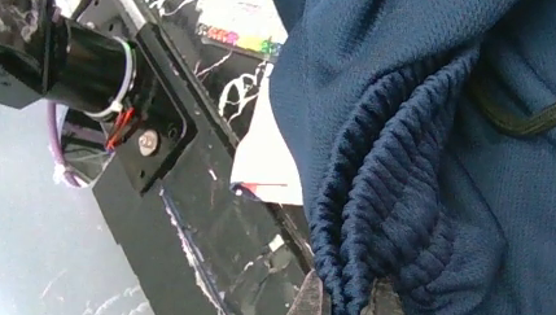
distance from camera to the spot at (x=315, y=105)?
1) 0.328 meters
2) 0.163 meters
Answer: 2)
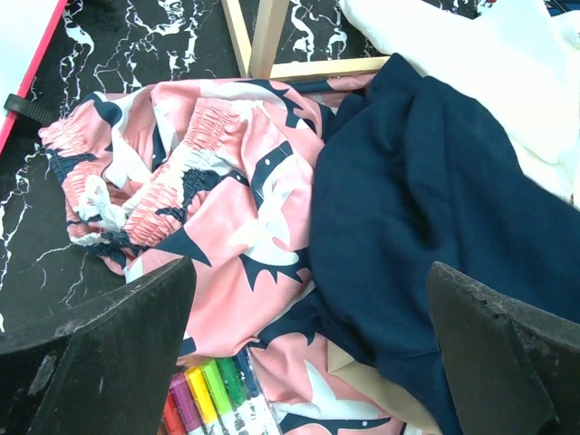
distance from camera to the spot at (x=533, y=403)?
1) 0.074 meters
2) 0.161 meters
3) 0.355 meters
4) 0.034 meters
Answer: 1)
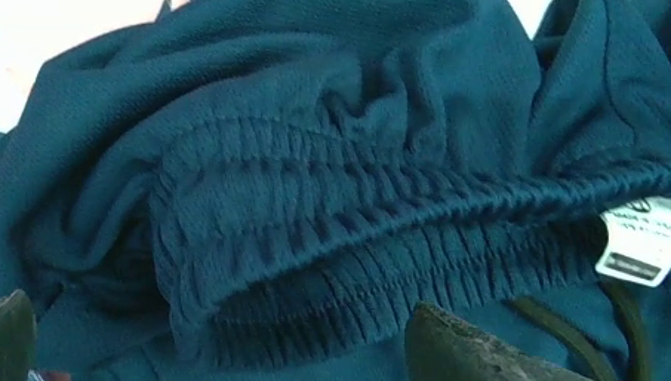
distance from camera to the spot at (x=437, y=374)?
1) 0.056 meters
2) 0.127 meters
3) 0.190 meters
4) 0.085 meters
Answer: 2)
